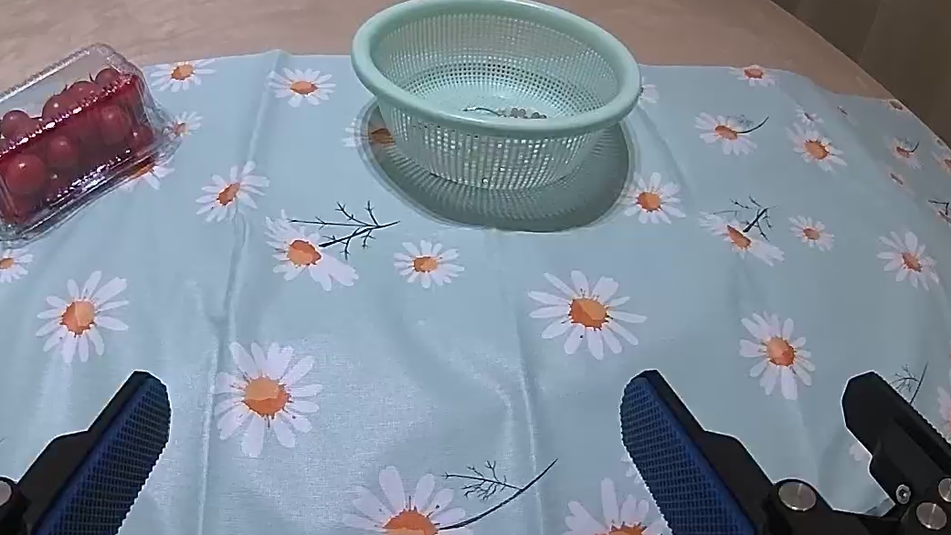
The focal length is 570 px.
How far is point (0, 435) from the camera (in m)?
0.243
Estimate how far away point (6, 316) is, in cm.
30.0
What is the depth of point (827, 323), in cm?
29.3
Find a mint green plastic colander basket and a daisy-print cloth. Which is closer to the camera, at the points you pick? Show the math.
Mint green plastic colander basket: at (497, 91), depth ≈ 48.8 cm
Daisy-print cloth: at (391, 503), depth ≈ 24.0 cm
Compare the depths: 24.0 < 48.8
Closer to the camera: daisy-print cloth
